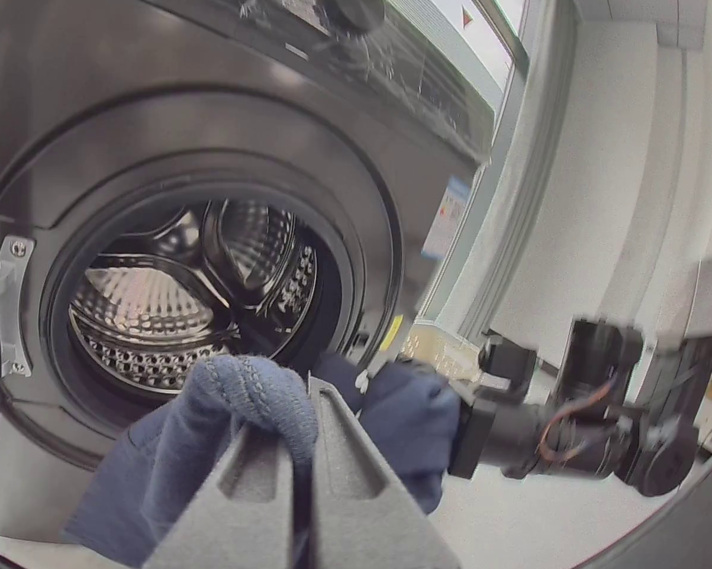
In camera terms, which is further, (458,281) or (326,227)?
(458,281)

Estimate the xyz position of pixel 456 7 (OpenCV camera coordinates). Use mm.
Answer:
(606, -1385, 1190)

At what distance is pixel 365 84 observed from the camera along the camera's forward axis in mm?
237

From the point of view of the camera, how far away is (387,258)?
0.376 m

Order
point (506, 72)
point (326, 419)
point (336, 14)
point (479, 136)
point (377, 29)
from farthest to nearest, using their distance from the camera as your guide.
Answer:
point (506, 72), point (479, 136), point (377, 29), point (336, 14), point (326, 419)

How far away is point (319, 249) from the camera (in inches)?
13.32

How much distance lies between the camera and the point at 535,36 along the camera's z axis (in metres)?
1.549

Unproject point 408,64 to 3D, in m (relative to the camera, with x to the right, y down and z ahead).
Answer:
(0.060, -0.212, 0.256)

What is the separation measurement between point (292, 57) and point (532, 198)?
87.69 inches

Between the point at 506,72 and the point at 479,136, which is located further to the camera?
the point at 506,72

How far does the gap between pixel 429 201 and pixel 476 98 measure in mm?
158

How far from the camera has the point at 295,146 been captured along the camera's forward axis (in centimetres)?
23.9

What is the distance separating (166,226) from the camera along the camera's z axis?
436 mm

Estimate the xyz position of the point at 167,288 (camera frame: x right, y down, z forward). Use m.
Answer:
(-0.340, 0.018, 0.498)

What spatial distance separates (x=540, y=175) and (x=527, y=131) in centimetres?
39.9

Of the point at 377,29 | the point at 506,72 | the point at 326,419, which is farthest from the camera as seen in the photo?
the point at 506,72

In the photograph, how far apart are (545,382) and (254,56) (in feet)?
7.547

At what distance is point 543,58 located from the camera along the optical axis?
59.91 inches

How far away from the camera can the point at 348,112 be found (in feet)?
0.803

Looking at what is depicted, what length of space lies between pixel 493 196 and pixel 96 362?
2019 mm

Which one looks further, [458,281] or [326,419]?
[458,281]

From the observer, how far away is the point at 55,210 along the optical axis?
0.144 metres

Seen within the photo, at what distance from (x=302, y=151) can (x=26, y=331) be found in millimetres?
282
